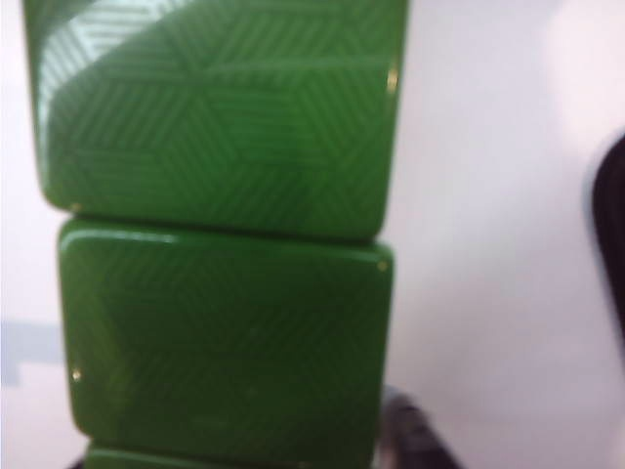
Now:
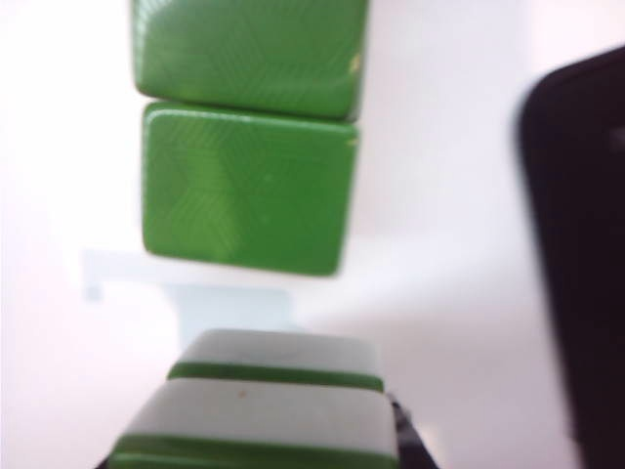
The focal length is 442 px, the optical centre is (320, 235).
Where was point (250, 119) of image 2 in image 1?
[222, 246]
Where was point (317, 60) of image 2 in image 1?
[327, 155]
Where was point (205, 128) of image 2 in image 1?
[152, 261]
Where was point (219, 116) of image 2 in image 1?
[173, 243]
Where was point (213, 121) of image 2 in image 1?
[164, 250]
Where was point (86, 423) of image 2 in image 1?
out of view
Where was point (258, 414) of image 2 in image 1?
out of view
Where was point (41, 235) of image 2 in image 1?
out of view
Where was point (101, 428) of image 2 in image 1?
out of view
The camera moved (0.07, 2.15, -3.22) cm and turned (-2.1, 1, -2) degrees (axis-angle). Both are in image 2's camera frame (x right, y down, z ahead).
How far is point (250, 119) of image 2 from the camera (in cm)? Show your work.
In image 1: (222, 246)
Lens distortion: small
With the camera's turn undone = (222, 246) rotated by (2.1, -1, 2) degrees = (214, 226)
Disparity in y = 226 − 119 = 107 px
Pixels from centre = 226 − 235 = -9 px
Depth = (focal length × move down − pixels from centre × move ahead) / disparity = (442 × 2.15 − (-9) × (-3.22)) / 107 = (950.3 − 28.98) / 107 = 921.32 / 107 = 8.6 cm
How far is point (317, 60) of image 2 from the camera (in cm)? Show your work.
In image 1: (327, 155)
Lens distortion: small
With the camera's turn undone = (327, 155) rotated by (2.1, -1, 2) degrees = (322, 138)
Disparity in y = 138 − 60 = 78 px
Pixels from centre = 138 − 235 = -97 px
Depth = (focal length × move down − pixels from centre × move ahead) / disparity = (442 × 2.15 − (-97) × (-3.22)) / 78 = (950.3 − 312.34) / 78 = 637.96 / 78 = 8.2 cm
